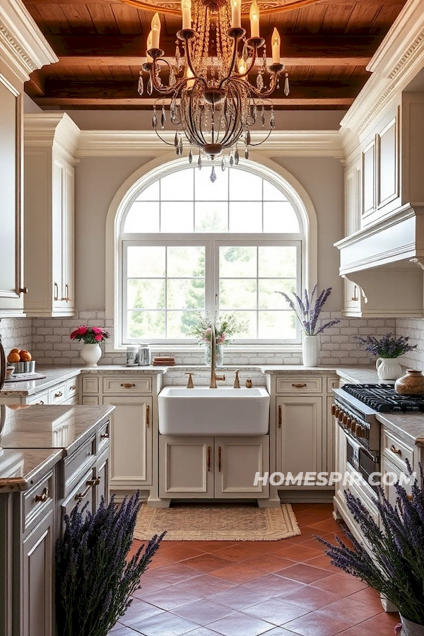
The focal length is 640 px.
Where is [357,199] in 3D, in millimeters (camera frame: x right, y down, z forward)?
(1108, -899, 4836)

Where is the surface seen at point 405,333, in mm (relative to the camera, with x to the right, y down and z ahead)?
(1525, 119, 5008)

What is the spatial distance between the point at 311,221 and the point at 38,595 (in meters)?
4.01

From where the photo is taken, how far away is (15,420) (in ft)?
9.00

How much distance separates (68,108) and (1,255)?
8.57ft

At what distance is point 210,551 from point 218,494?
0.86 m

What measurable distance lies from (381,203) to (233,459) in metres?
2.12

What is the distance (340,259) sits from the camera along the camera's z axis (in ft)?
16.6

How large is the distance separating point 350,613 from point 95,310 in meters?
3.21

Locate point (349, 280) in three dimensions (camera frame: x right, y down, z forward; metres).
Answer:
(0.99, -0.27, 4.61)

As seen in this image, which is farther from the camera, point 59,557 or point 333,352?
point 333,352

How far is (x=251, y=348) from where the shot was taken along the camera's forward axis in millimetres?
5484

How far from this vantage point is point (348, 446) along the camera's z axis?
12.8ft

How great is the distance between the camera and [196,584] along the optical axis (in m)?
3.43

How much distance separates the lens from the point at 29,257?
475 centimetres

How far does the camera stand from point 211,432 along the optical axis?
4.64 m

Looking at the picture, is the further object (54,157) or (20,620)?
(54,157)

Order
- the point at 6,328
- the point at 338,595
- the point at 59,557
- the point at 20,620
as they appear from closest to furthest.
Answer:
the point at 20,620 → the point at 59,557 → the point at 338,595 → the point at 6,328

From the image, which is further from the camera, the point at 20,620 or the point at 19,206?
the point at 19,206

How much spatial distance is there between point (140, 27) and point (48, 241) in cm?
163

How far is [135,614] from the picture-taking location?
3.09m

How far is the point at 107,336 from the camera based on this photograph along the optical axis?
16.9 ft

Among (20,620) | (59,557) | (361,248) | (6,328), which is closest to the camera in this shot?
(20,620)
